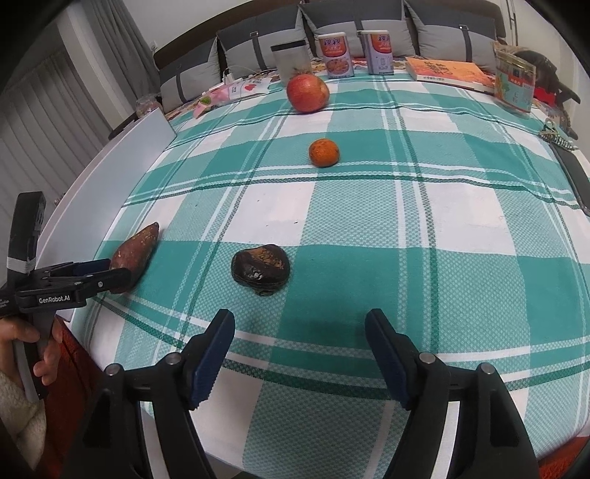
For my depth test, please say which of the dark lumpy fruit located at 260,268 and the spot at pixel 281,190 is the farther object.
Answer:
the spot at pixel 281,190
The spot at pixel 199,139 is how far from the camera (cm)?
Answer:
38 cm
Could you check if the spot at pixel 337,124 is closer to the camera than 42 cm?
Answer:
yep
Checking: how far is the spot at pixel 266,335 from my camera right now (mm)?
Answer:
141 mm
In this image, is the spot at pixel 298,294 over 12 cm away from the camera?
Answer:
yep
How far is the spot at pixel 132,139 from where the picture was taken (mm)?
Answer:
341 mm
